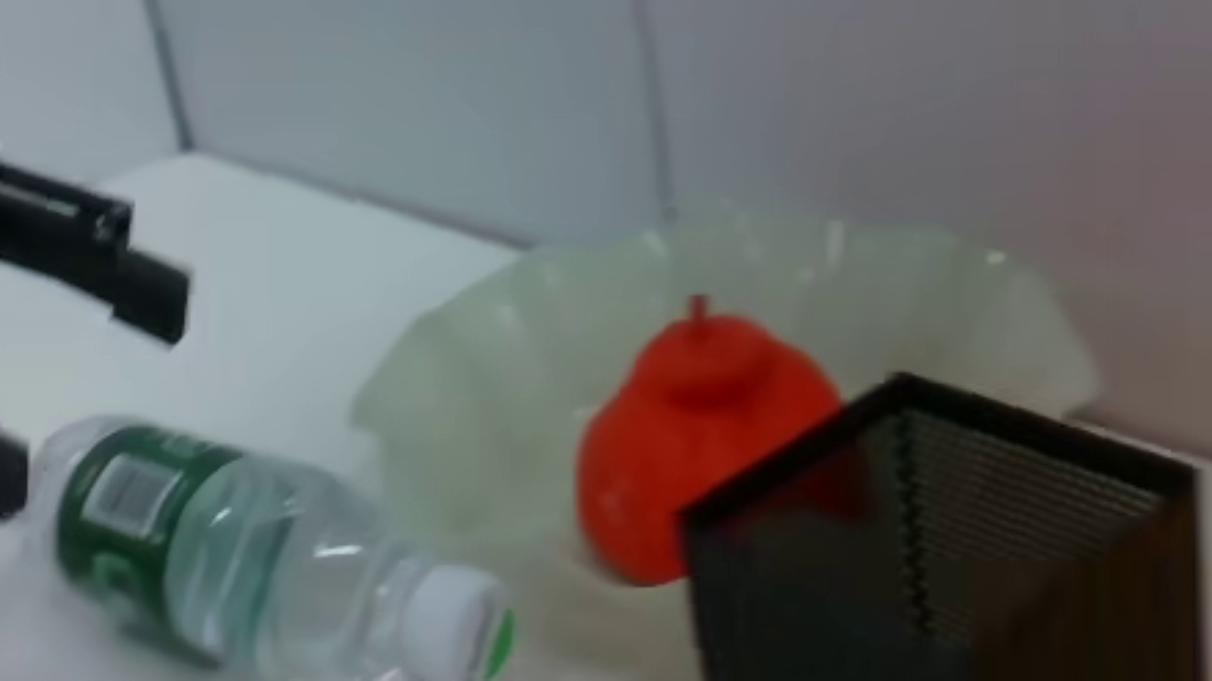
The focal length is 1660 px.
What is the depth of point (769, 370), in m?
0.486
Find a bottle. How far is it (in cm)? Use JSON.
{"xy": [257, 563], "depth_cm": 48.0}
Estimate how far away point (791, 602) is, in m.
0.317
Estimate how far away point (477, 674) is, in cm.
44.9
